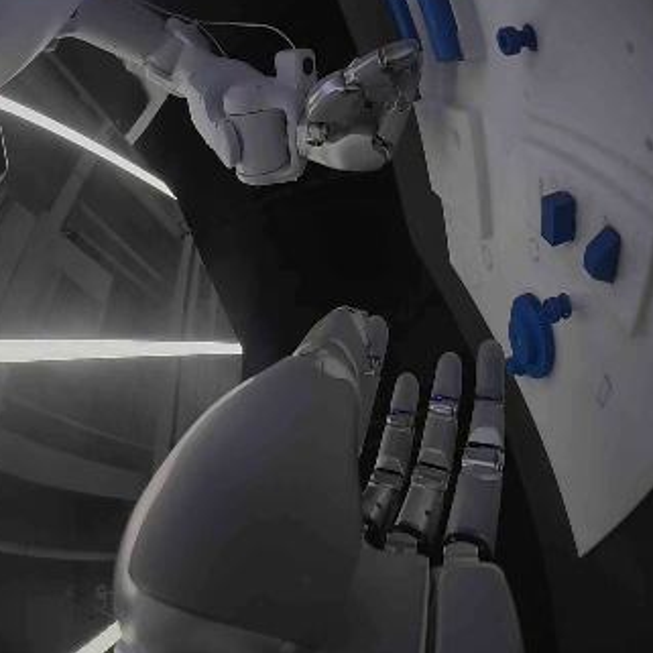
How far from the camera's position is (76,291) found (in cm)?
150.0

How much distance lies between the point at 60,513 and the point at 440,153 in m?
2.48

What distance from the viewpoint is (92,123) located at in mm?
1913

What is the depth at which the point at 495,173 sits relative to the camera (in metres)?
0.21

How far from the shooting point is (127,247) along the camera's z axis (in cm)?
206.0

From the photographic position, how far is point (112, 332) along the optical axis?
68.72 inches

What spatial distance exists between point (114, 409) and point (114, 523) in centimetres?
77.0

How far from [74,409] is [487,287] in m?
2.31

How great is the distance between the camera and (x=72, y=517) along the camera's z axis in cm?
121.1

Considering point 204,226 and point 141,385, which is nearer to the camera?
point 204,226

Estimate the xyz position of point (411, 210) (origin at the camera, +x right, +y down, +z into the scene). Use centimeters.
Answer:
(20.2, -21.7, 61.6)

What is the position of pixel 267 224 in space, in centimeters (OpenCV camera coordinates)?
(-27.5, -39.7, 127.1)

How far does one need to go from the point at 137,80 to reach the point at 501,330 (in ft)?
5.08

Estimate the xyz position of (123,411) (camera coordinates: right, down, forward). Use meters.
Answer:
(-1.616, 0.524, 1.738)

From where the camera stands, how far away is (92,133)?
1.88 metres

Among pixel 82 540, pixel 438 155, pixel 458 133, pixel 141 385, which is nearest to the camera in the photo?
pixel 458 133

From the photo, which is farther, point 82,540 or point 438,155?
point 82,540

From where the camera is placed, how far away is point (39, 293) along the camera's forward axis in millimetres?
1216

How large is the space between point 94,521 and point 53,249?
173.0 centimetres

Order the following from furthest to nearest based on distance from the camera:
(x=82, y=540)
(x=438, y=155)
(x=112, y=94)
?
1. (x=82, y=540)
2. (x=112, y=94)
3. (x=438, y=155)

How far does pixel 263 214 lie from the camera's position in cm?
127.0

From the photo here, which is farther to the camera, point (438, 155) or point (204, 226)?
point (204, 226)

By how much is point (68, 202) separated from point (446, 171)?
2505 millimetres
